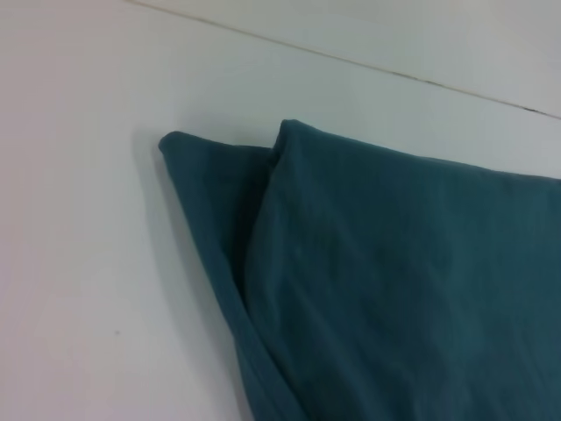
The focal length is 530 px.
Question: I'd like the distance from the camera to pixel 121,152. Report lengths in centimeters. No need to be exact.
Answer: about 24 centimeters

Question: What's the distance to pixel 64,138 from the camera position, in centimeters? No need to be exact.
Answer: about 23 centimeters

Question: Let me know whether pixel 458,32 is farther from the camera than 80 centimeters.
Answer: no

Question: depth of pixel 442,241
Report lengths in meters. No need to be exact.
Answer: about 0.28 meters

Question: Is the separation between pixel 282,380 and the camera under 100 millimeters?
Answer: no

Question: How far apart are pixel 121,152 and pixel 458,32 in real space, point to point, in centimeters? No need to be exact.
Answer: about 34 centimeters

